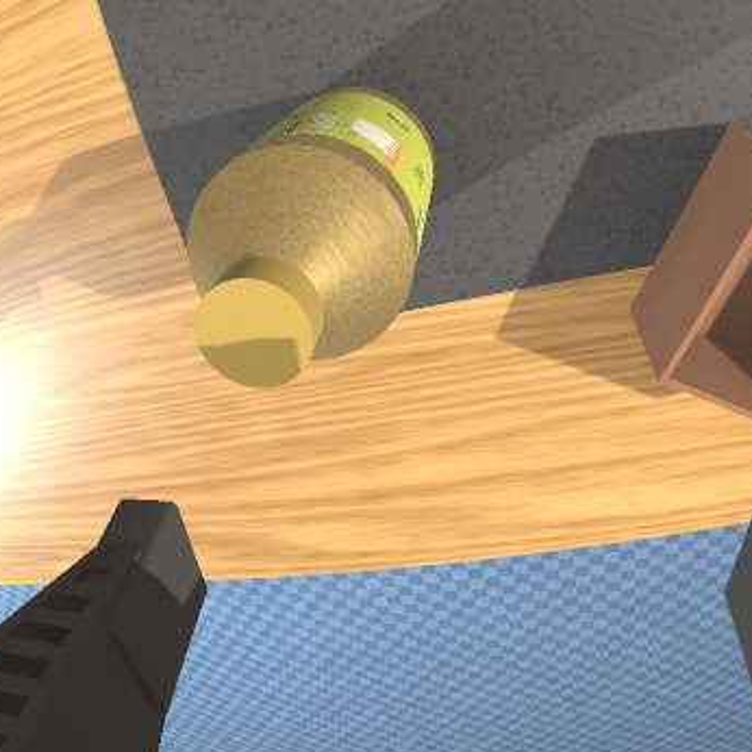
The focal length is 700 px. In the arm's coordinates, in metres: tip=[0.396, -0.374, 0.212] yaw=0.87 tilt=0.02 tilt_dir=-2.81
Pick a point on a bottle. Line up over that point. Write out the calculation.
Bottle: at (309, 235)
Where the gripper would land: (475, 150)
Offset right in the image ≈ -0.042 m
Offset up in the image ≈ 0.010 m, after correcting for the viewing angle (in raw pixels, the point is below the landing spot)
Image right, in the arm's axes = (cos(yaw), sin(yaw)) = (cos(0.87), sin(0.87)) = (0.645, 0.764)
Image up, in the arm's axes = (-sin(yaw), cos(yaw)) = (-0.764, 0.645)
Move = offset right × image right + offset up × image up = -0.042 × (0.645, 0.764) + 0.010 × (-0.764, 0.645) = (-0.035, -0.026) m
Goal = tip + move = (0.396, -0.374) + (-0.035, -0.026) = (0.361, -0.400) m
Distance to move = √((-0.035)² + (-0.026)²) = 0.044 m
Lined up before the move (within 0.02 m)? 0.044 ≥ 0.02, so no
